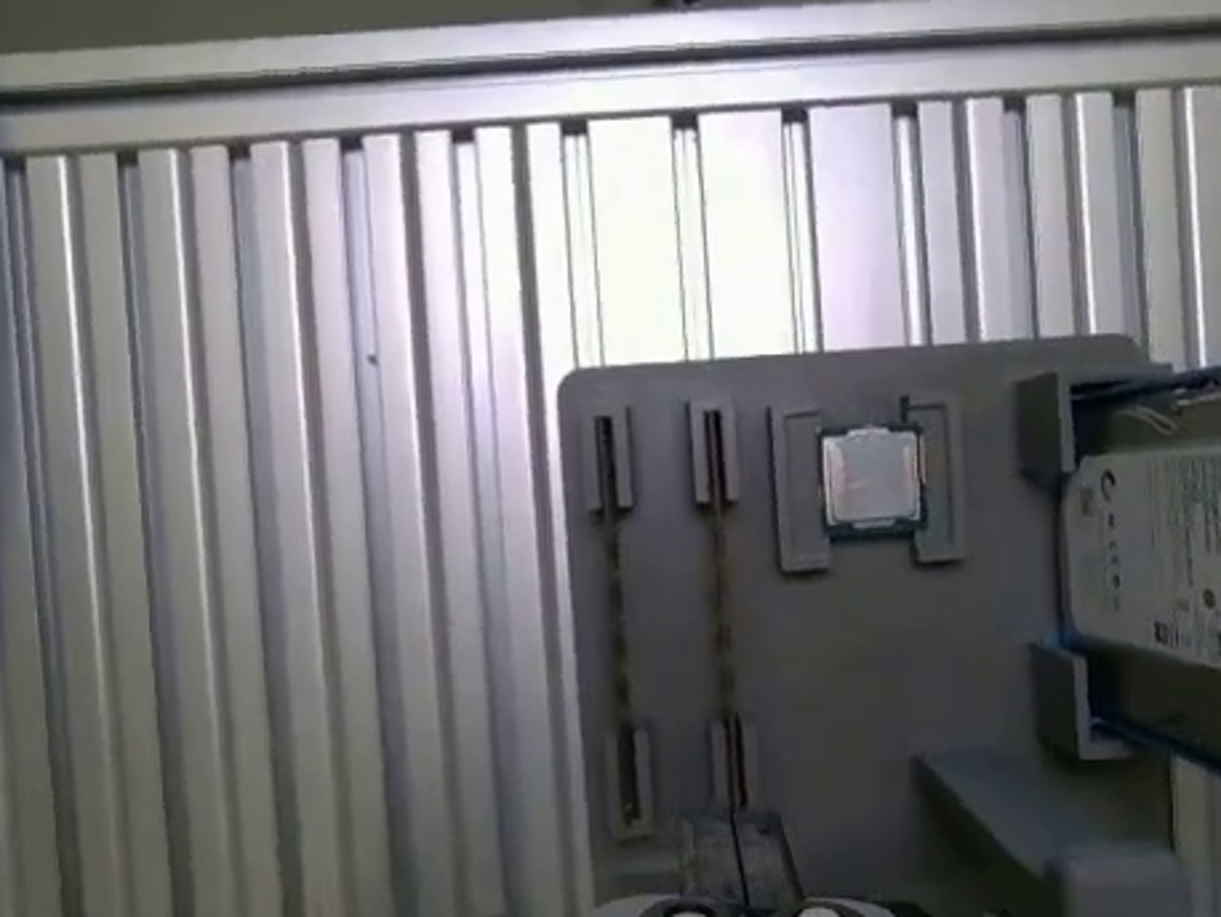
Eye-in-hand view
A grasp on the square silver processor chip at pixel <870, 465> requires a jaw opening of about 34 mm.
